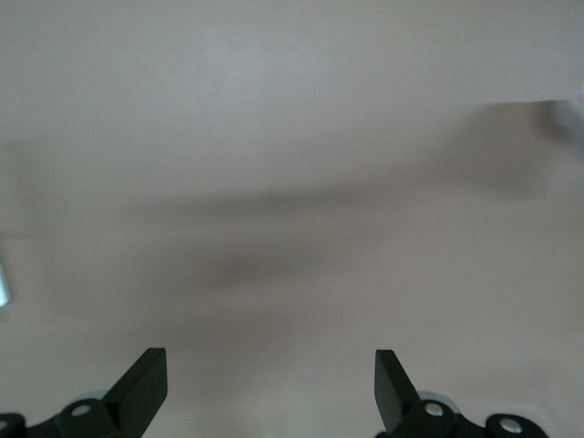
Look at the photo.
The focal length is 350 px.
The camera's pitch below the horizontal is 73°.
